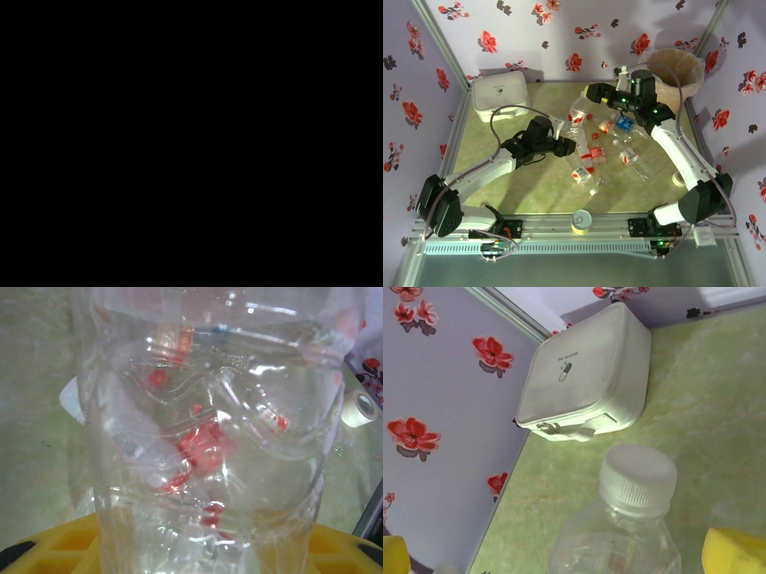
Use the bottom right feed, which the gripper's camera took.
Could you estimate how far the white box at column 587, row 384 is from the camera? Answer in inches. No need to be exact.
21 in
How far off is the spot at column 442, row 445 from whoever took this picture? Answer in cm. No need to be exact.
73 cm
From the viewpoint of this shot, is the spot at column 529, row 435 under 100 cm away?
yes
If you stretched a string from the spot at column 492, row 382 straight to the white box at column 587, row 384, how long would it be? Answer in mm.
345 mm
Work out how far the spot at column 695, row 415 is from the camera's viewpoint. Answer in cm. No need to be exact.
49 cm
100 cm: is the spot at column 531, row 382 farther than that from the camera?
no
